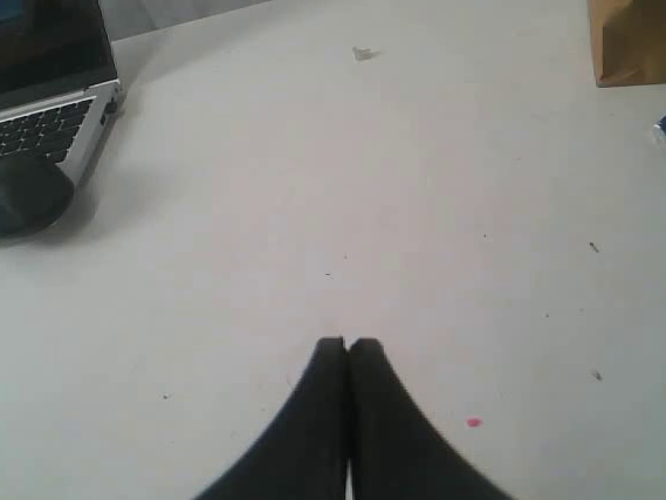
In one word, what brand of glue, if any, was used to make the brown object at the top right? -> Unknown
What is the depth value of the laptop at (34, 101), in inches? -> approx. 17 inches
Please report the distance between the lens and point (16, 105). [inches] -> approx. 17 inches
Work out how far the dark mouse at (14, 193) is from the camera's viewpoint. [inches] -> approx. 12 inches
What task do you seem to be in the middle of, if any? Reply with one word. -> Unclear
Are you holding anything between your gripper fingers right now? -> No, nothing can be seen held between them.
